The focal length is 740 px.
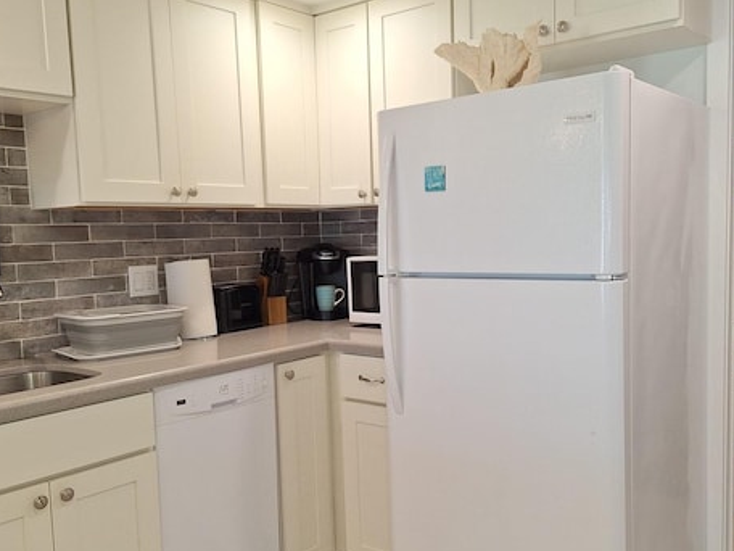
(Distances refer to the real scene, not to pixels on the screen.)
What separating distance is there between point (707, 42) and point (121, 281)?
7.18 feet

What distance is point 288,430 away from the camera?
2555 mm

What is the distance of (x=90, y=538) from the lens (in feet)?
6.53

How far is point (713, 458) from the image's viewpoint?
2392 millimetres

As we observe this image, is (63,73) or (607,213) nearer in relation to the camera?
(607,213)

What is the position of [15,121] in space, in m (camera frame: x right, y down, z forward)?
(-1.16, -0.50, 2.49)

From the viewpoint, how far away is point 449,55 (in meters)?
2.33

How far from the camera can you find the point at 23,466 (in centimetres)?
184

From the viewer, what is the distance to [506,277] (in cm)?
197

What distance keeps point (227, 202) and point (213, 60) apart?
1.67 ft

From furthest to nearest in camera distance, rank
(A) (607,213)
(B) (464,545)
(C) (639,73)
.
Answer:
(C) (639,73) → (B) (464,545) → (A) (607,213)

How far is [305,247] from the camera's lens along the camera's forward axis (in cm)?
347

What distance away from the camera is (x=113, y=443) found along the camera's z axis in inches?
80.0

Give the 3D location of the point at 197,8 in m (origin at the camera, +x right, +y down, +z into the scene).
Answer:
(-0.60, -0.94, 2.66)

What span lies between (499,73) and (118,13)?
124 centimetres

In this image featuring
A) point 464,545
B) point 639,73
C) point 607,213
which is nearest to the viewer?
point 607,213

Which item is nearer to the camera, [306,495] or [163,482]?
[163,482]

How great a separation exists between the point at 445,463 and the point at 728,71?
152cm

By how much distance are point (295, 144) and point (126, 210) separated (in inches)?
28.1

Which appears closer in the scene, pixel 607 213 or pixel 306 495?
pixel 607 213

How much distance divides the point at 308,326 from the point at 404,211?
3.48 feet

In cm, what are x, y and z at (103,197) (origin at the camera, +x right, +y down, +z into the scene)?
(-84, -25, 240)

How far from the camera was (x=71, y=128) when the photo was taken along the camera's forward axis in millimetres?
2342
